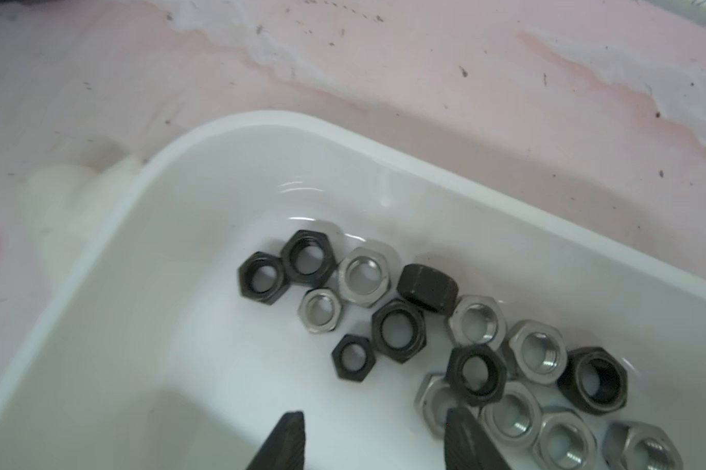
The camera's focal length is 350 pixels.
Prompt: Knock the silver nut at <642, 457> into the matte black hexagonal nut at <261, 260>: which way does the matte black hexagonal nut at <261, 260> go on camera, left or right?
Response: Left

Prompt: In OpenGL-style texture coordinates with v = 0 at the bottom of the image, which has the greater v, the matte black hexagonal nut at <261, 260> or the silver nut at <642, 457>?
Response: The matte black hexagonal nut

